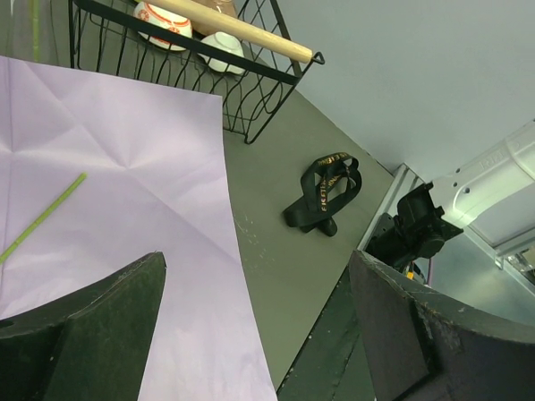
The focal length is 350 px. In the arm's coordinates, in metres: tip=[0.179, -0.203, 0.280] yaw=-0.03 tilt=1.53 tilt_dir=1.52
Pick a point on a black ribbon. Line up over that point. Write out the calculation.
Black ribbon: pixel (311, 212)
Spot straight below the gripper: (142, 384)
Gap right in the picture ≈ 0.216 m
Gap up in the picture ≈ 0.277 m
Picture right, in the arm's axes = (cos(yaw), sin(yaw)) = (cos(-0.03), sin(-0.03)) = (1.000, -0.030)
Picture up, in the arm's axes = (-sin(yaw), cos(yaw)) = (0.030, 1.000)
Move = gap right × picture right + gap up × picture up = 0.216 × (1.000, -0.030) + 0.277 × (0.030, 1.000) = (0.224, 0.271) m
Goal = tip + move = (0.179, -0.203) + (0.224, 0.271) = (0.403, 0.068) m
Length of the move = √(0.224² + 0.271²) = 0.352 m
Already lined up (within 0.02 m)? 0.352 ≥ 0.02, so no
